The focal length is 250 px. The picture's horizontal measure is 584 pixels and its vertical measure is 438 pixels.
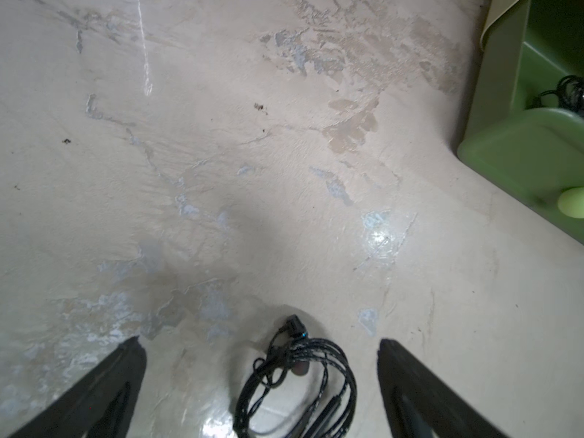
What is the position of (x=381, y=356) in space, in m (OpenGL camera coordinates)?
(0.033, -0.049, -0.099)

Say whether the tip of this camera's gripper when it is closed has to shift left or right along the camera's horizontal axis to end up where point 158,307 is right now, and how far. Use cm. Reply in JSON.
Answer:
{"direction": "left", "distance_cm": 6.5}

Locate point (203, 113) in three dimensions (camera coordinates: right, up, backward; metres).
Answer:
(-0.065, 0.071, -0.168)

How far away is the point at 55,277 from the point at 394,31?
34.4 cm

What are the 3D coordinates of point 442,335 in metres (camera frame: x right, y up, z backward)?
(0.109, -0.081, -0.198)

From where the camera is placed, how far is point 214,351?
0.139m

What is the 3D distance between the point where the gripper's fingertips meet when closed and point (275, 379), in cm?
6.2

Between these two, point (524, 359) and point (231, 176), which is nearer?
point (231, 176)

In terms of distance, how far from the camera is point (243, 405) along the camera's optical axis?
4.89 inches

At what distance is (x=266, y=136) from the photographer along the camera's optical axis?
18.2 centimetres

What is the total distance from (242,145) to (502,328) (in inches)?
9.70

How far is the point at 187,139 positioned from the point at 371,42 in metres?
0.204

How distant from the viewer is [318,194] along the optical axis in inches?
7.37

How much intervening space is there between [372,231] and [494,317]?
0.122 meters

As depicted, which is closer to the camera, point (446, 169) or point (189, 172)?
point (189, 172)

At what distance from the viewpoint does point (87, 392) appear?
0.204 ft

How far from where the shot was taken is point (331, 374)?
161mm

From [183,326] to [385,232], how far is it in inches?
6.16

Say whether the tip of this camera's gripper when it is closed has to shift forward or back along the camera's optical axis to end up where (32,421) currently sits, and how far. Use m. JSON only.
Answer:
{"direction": "back", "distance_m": 0.043}

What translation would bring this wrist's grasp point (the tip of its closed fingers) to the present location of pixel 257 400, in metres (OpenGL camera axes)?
(-0.008, -0.048, -0.043)

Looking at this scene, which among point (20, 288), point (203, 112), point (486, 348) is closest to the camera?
point (20, 288)

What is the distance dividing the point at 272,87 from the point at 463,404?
0.656 feet

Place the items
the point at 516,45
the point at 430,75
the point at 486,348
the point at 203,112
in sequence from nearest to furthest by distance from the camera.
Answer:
the point at 203,112 → the point at 486,348 → the point at 516,45 → the point at 430,75

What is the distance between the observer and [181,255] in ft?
0.471

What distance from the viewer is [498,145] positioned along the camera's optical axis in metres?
0.223

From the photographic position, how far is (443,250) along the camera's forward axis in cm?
21.8

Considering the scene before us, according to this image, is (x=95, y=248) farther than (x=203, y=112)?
No
